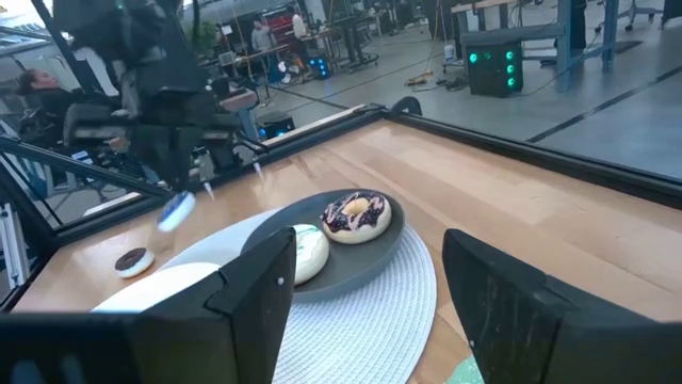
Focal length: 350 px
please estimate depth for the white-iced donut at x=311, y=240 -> 35.7 cm
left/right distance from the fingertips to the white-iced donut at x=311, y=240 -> Left: 4.0 cm
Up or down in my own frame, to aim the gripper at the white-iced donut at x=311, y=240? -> Down
